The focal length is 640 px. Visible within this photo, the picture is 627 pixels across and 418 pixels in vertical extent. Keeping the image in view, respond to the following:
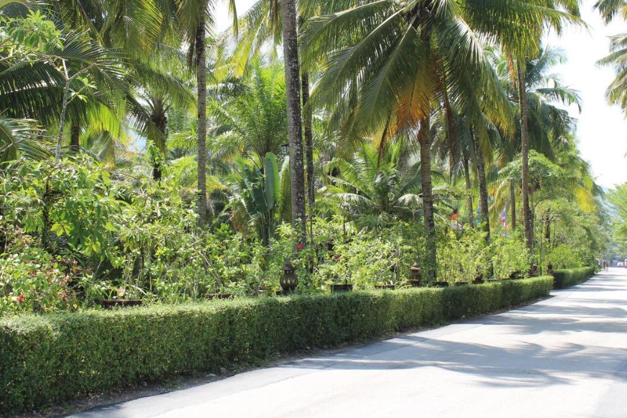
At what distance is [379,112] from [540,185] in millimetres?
27683

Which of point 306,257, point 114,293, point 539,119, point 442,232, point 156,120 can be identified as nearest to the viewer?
point 114,293

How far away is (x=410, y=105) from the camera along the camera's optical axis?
57.7 feet

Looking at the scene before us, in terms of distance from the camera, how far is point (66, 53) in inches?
493

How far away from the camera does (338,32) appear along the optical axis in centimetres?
1823

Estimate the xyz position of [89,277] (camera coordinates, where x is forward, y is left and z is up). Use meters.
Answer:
(9.37, 3.31, -1.01)

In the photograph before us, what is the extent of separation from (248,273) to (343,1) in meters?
9.75

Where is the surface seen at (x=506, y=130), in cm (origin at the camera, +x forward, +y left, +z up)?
(2054, -617, 249)

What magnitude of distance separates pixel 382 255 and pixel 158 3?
9004 mm

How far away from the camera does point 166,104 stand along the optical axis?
27.9 metres

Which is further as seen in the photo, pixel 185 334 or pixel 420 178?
pixel 420 178

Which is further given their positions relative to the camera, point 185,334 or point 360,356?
point 360,356

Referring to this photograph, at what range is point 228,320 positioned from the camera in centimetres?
980

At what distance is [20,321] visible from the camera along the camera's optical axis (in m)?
6.67

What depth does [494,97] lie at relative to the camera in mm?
16716

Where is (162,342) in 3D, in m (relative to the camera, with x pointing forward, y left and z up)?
(8.43, 2.00, -1.76)

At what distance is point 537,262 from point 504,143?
9.10 meters

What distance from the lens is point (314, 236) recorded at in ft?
58.4

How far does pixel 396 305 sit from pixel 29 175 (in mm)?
9475

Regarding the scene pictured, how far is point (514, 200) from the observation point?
146 feet

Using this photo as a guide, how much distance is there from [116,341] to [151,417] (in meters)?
1.34

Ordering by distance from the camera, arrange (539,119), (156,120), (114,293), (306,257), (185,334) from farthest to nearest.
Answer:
(539,119) → (156,120) → (306,257) → (114,293) → (185,334)

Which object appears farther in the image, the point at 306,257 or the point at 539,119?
the point at 539,119
